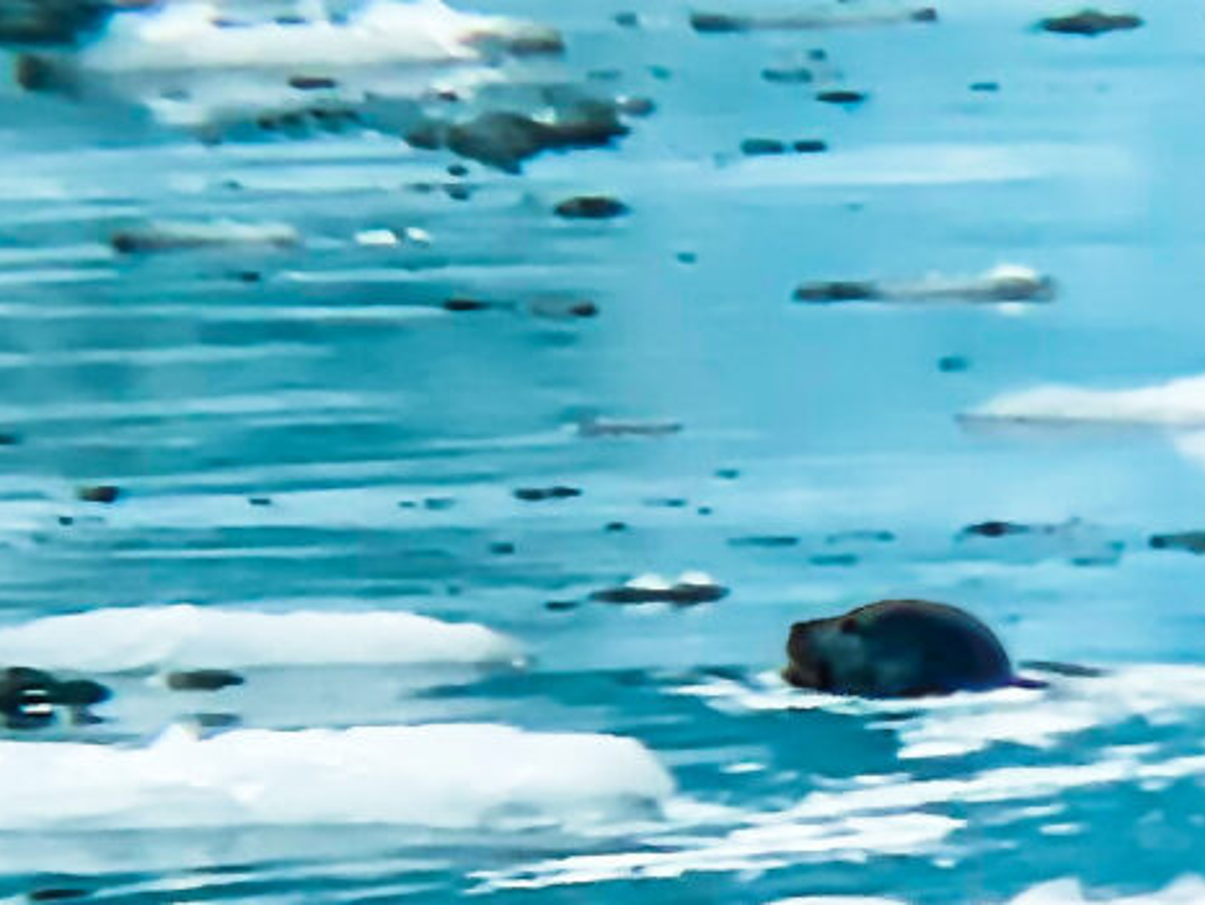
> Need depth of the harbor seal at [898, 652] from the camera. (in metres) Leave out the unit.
4.78
